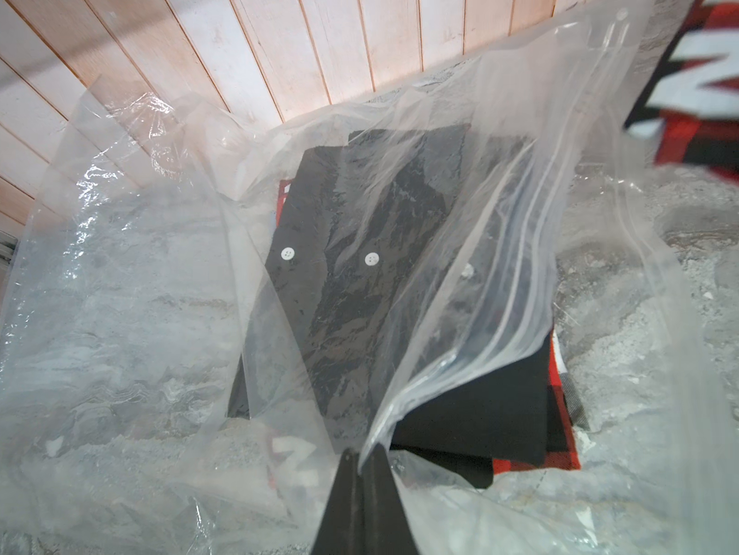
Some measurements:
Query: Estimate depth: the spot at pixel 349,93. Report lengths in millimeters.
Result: 467 mm
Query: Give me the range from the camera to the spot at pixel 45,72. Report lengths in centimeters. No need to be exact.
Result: 35 cm
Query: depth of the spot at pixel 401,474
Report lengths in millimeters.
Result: 151 mm
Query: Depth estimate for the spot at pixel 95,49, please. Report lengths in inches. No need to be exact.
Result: 14 in
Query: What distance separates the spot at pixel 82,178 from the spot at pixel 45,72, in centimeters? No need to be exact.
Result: 13 cm
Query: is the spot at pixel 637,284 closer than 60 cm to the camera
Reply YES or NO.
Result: YES
